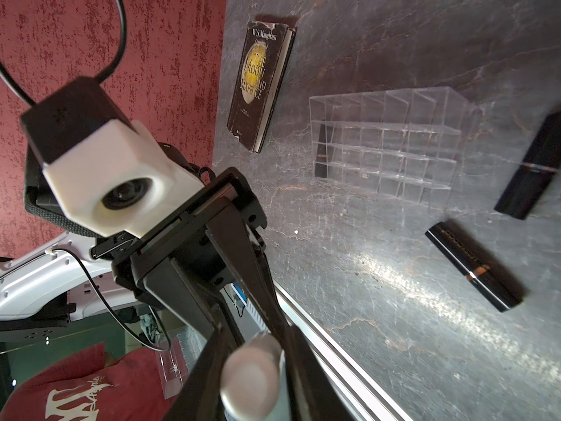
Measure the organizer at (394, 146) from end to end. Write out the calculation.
Actual span ~ 20.5 cm
Endpoints: (310, 114), (460, 153)
Apparent span = sqrt((460 - 310)**2 + (153 - 114)**2) = 155 px
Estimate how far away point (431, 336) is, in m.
0.254
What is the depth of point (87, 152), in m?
0.077
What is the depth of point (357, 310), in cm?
32.8
